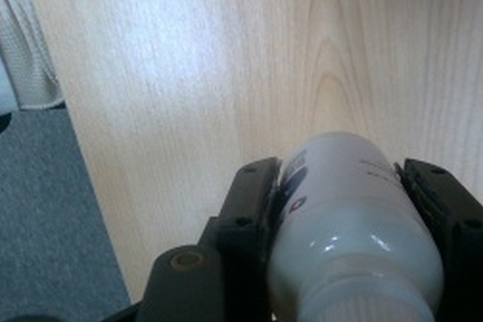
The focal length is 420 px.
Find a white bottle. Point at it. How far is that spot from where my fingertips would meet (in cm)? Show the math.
Where the fingertips would meet: pixel (331, 200), depth ≈ 11.2 cm
White bottle: pixel (353, 267), depth ≈ 6.6 cm
Ahead = object depth - fingertip depth = 6.6 - 11.2 = -4.6 cm
Right of the fingertips ≈ 0.0 cm
Down from the fingertips ≈ 0.8 cm
Distance = √(ahead² + right² + down²) = √((-4.6)² + 0.0² + 0.8²) = 4.7 cm
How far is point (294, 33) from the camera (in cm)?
18.5
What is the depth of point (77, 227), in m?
0.917
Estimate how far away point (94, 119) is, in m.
0.200
